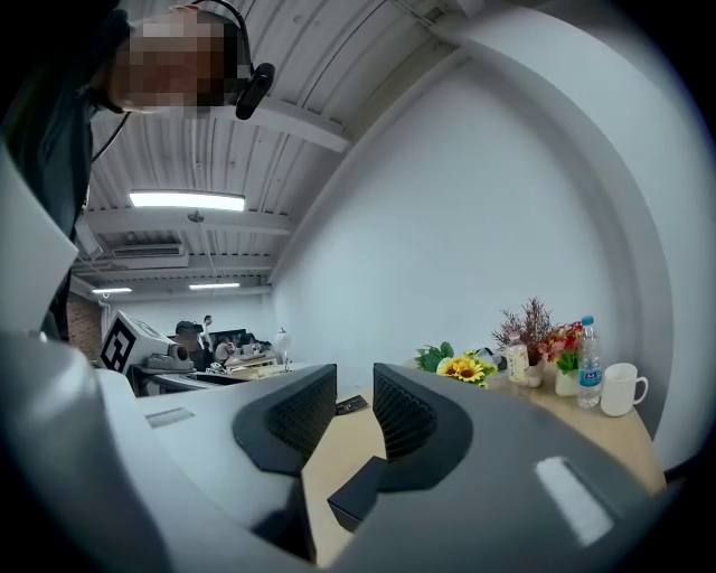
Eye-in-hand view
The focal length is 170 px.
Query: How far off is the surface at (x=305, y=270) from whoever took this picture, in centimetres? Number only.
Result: 235.9
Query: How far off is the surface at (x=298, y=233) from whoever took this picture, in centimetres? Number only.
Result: 247.6
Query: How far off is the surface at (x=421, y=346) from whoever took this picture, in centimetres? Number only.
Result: 106.4
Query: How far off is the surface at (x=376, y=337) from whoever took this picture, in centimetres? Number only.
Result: 137.4
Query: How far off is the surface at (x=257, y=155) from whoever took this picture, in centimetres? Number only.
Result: 141.8
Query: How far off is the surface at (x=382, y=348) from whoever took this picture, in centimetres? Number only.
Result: 132.7
